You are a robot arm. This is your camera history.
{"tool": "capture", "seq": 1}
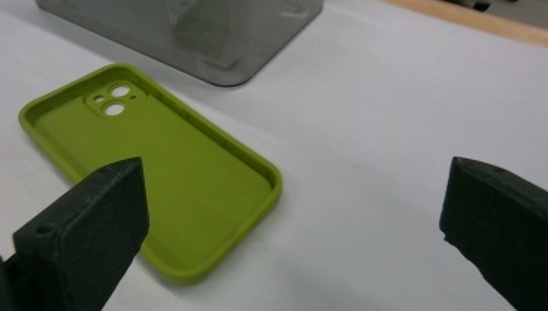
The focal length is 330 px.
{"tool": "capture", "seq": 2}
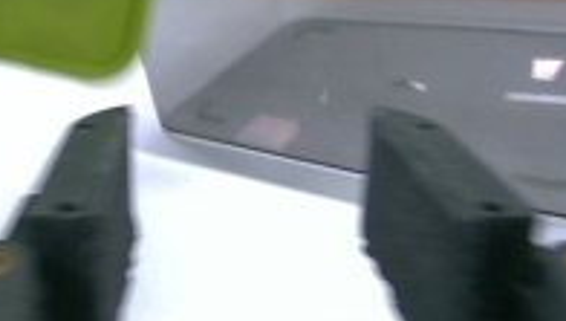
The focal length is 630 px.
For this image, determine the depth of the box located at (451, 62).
Its depth is about 22.6 cm.
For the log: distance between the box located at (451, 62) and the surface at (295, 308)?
Just about 10.1 cm.
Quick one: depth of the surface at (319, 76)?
I'd estimate 26.0 cm.
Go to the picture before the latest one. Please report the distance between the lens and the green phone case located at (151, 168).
18.1 cm or so.
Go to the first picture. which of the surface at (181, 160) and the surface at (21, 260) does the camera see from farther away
The surface at (181, 160) is farther.
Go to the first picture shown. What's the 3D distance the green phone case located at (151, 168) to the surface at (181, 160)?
Roughly 1.7 cm in a straight line.
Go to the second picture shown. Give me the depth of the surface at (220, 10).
Somewhere near 26.8 cm.
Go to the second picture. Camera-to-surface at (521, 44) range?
Somewhere near 21.1 cm.
